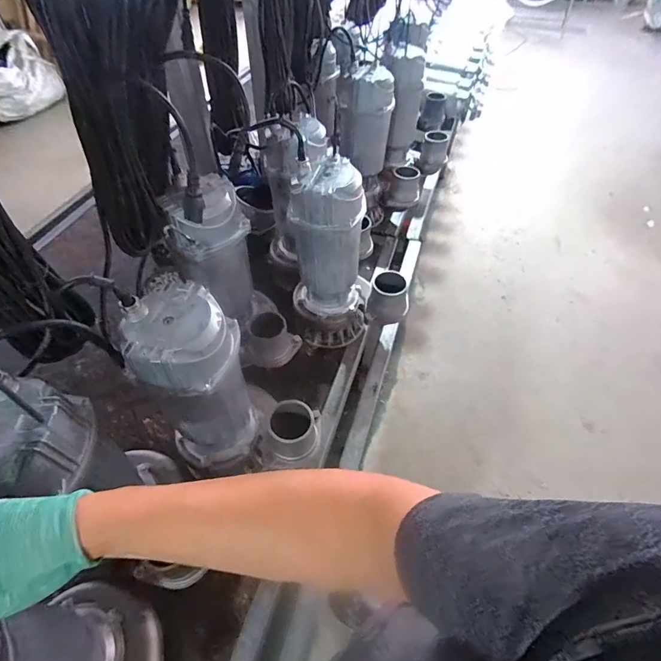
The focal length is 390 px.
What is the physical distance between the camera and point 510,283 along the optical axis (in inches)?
84.43

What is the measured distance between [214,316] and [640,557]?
0.407 meters

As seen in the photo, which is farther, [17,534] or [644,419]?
[644,419]

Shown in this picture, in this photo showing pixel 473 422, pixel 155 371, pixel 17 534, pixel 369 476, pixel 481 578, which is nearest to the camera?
pixel 481 578

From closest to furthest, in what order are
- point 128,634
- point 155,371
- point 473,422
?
1. point 155,371
2. point 128,634
3. point 473,422

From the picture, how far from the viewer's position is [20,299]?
0.365 metres

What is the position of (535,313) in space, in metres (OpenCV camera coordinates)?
(1.091, -0.091, 2.084)

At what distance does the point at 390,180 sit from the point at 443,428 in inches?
40.46

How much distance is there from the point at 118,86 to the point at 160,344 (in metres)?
0.287

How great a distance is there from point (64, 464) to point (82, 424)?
0.042 metres

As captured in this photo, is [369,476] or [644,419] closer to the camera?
[369,476]

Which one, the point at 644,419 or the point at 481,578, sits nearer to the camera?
the point at 481,578

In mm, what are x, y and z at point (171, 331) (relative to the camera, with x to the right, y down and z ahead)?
(-180, 1, 431)

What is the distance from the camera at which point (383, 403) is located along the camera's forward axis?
1.707m

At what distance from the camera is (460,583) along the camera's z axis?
22.4 cm

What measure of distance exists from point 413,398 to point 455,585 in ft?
4.791

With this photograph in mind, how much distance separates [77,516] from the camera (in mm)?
275

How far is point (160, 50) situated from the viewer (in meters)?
0.462

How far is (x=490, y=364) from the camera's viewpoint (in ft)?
6.576

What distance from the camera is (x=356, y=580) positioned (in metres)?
0.306

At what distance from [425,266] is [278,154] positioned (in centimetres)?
178.3

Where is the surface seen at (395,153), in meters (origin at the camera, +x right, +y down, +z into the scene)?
(0.199, -0.543, 1.196)

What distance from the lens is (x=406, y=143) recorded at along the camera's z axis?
3.895ft
